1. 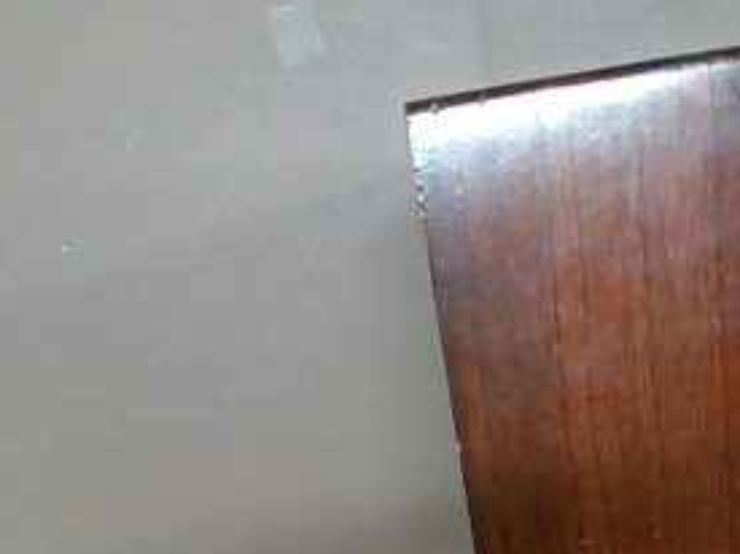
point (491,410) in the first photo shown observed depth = 34 cm.
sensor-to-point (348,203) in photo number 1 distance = 56 cm.
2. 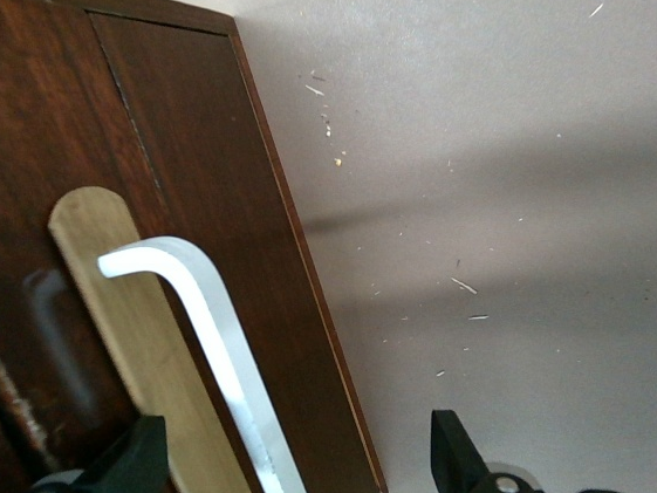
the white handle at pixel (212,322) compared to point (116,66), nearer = The white handle at pixel (212,322).
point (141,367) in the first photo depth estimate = 57 cm.
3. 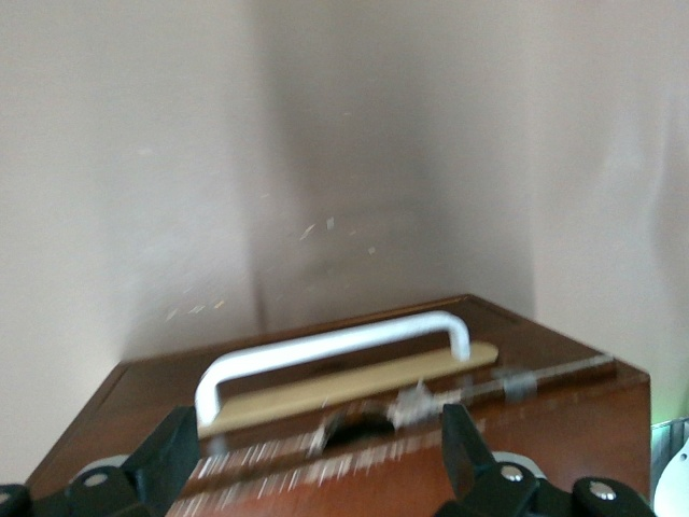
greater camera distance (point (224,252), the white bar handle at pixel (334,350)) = Point (224,252).
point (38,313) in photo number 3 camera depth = 35 cm.
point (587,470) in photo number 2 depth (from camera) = 29 cm.
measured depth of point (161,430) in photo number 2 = 15 cm.
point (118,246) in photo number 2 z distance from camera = 14 cm.
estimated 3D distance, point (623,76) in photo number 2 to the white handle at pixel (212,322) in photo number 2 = 22 cm.
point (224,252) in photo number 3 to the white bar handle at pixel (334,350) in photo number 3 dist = 17 cm.
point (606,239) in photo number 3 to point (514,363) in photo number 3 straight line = 30 cm.
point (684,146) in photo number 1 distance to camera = 33 cm.
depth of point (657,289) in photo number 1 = 34 cm.
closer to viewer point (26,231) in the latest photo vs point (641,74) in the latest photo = Point (26,231) in the latest photo.
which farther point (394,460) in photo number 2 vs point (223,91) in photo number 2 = Point (394,460) in photo number 2.
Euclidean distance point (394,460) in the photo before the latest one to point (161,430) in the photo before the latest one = 23 cm.
